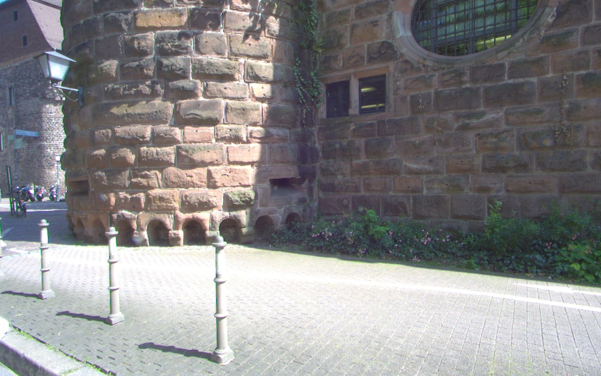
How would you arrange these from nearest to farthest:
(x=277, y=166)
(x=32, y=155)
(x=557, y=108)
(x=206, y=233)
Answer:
(x=557, y=108) < (x=206, y=233) < (x=277, y=166) < (x=32, y=155)

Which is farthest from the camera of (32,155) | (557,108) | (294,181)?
(32,155)

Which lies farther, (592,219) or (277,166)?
(277,166)

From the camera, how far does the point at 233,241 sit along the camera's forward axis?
7408mm

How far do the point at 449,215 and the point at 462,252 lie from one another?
969 mm

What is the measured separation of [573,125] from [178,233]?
288 inches

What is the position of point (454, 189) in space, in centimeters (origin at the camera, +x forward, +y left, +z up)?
(649, -296, -3)

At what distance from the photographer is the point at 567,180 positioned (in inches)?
219

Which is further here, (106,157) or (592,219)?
(106,157)

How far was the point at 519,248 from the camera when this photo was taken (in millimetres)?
5048

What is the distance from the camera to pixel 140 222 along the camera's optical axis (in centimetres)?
690

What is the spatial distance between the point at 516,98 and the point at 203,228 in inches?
246

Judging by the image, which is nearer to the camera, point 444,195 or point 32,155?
point 444,195

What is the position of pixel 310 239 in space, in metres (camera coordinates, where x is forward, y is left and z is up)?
(6.86, -0.20, -0.99)

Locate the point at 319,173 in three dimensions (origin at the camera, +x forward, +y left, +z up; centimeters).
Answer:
(811, -45, 34)

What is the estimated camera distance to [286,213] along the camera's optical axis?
7.49m

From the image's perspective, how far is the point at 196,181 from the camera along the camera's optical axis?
6855 millimetres

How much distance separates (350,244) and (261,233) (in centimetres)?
244

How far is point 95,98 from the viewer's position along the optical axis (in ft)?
23.5

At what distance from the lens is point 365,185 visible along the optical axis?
747 centimetres

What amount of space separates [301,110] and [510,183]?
441cm

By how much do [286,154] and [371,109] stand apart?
7.01 ft

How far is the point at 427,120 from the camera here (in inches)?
265
